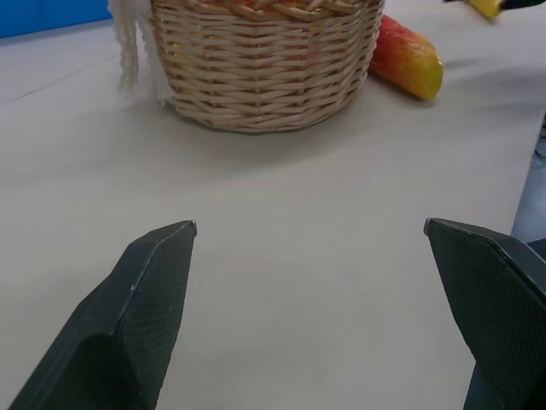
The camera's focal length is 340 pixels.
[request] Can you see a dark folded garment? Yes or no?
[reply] no
[request] How far into the scene is the basket at x=265, y=60, counting from the camera?
[reply] 8.7 in
